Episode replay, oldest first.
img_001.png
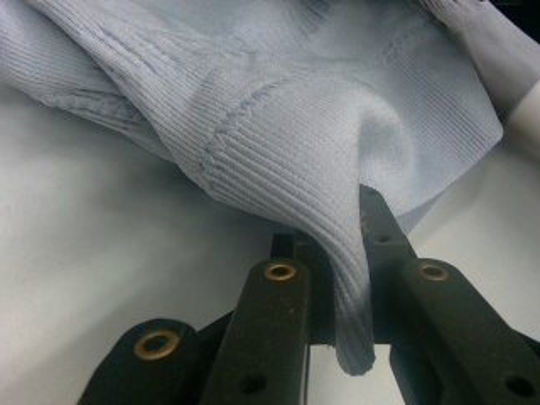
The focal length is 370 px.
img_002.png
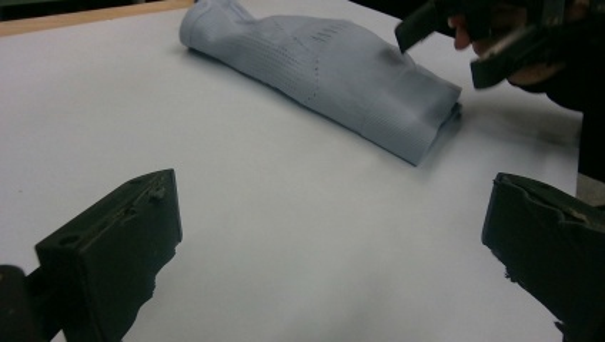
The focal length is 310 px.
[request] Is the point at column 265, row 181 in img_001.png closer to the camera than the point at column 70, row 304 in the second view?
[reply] no
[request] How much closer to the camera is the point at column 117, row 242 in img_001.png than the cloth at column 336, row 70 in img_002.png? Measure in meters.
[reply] 0.142 m
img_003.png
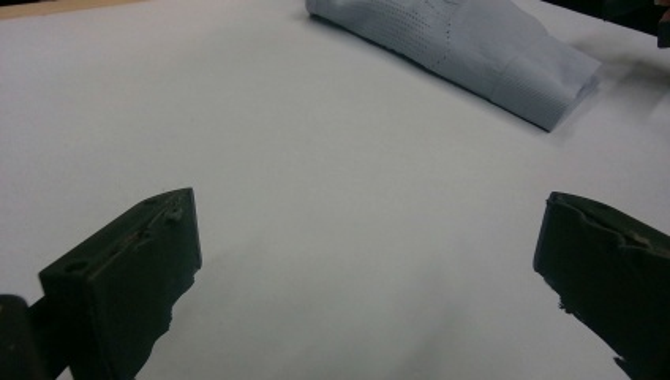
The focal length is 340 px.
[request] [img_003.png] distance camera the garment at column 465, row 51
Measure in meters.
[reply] 0.288 m
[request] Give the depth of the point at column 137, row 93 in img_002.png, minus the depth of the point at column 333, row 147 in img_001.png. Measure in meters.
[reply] 0.182 m
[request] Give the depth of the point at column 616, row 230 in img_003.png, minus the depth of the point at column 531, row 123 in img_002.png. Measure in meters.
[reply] -0.261 m
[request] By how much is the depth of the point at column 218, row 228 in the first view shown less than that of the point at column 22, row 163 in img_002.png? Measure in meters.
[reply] 0.059 m
